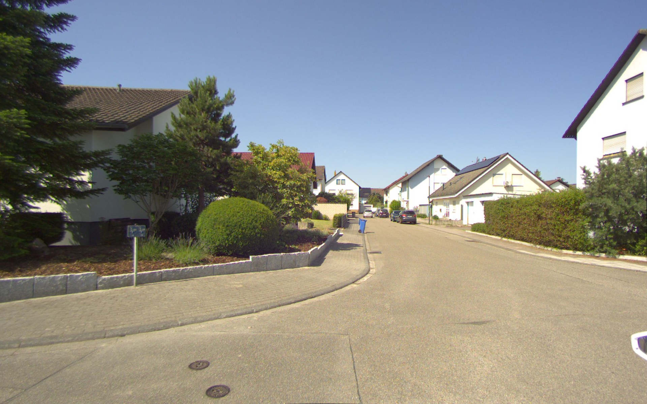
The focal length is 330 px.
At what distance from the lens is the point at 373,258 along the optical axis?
1049cm

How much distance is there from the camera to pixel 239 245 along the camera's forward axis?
8.27 metres

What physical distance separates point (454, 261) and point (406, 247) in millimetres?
3472

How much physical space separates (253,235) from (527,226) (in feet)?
41.3

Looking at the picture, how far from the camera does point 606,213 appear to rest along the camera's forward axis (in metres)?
11.5

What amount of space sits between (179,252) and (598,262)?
12.1 m

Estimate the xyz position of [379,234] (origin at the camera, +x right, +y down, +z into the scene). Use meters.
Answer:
(3.11, 1.67, 19.31)

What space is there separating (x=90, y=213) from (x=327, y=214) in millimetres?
25795

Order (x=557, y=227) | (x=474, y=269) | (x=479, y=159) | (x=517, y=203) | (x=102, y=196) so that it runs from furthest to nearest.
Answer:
1. (x=479, y=159)
2. (x=517, y=203)
3. (x=557, y=227)
4. (x=102, y=196)
5. (x=474, y=269)

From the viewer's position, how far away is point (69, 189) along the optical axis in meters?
8.81

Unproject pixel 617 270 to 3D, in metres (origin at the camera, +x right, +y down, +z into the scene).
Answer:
(7.86, 1.71, 8.94)

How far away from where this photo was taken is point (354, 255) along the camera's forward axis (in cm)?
1083

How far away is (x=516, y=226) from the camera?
15.9 metres

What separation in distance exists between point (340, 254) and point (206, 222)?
4.40 meters

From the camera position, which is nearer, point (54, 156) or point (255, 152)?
point (54, 156)

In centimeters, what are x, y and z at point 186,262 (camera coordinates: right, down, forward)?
(-310, 124, 737)

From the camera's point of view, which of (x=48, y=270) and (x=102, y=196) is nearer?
(x=48, y=270)

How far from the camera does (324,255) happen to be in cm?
1021

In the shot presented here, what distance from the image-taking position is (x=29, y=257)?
283 inches

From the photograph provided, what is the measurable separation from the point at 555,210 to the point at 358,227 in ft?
37.7

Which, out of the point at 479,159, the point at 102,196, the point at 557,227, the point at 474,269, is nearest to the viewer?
the point at 474,269

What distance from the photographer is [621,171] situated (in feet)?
38.8

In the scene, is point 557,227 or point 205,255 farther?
point 557,227
